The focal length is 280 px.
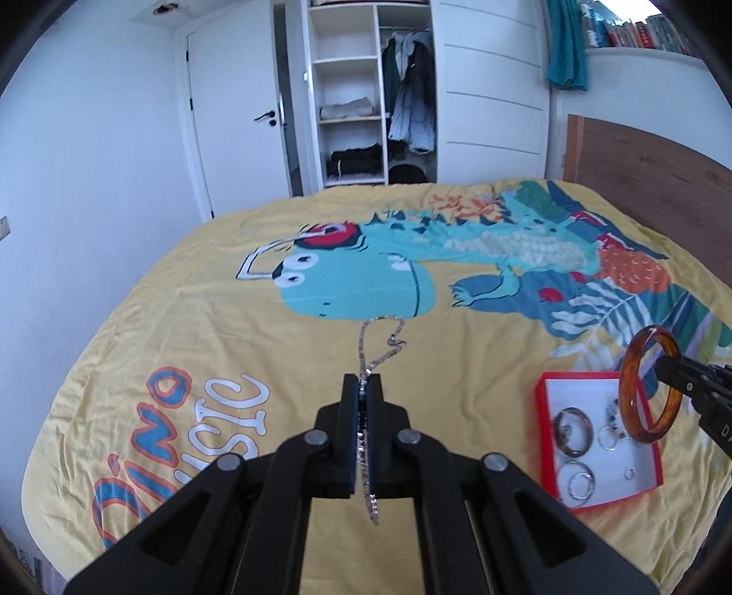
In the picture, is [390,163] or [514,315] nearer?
[514,315]

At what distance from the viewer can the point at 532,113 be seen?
1139 mm

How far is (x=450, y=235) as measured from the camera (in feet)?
2.473

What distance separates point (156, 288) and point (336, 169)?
126.7cm

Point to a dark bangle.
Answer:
(572,430)

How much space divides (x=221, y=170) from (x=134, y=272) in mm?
1028

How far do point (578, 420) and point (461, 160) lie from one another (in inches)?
58.26

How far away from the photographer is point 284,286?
60.3 centimetres

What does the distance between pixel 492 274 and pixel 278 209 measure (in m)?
0.865

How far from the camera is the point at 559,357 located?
1.254ft

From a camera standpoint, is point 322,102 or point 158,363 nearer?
point 158,363

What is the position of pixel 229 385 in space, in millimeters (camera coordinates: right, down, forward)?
(-208, 121, 395)

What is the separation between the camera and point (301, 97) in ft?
4.877

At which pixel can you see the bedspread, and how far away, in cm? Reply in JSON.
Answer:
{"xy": [275, 357], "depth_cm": 44.2}

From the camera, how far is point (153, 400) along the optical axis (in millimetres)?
364

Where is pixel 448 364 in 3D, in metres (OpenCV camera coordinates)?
(0.132, 0.086, 0.408)

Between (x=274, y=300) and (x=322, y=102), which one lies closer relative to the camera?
(x=274, y=300)

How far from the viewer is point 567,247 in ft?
2.210

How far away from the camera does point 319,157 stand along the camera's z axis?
53.14 inches
